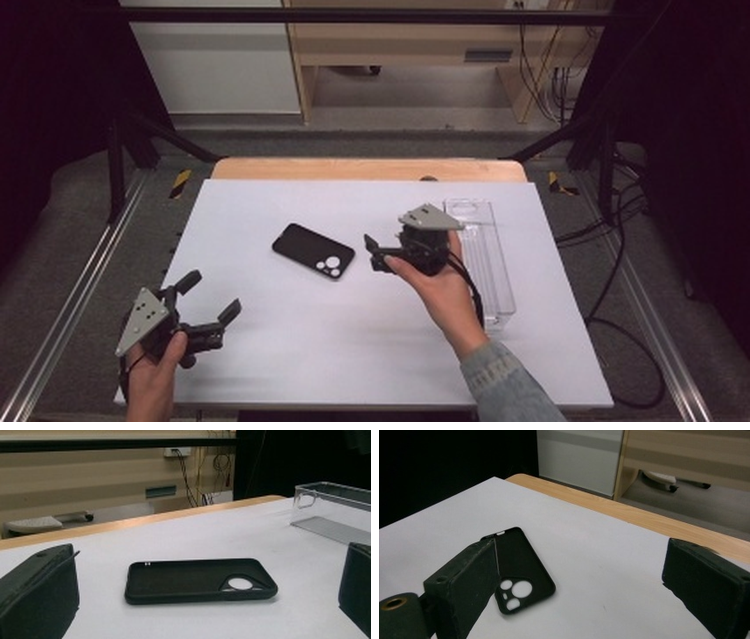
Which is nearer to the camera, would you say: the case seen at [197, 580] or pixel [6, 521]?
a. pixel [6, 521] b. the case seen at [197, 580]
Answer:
b.
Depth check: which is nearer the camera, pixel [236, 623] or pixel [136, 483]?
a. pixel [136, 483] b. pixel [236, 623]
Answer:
b.
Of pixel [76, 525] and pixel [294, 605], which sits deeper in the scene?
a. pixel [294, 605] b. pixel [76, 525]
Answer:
b.
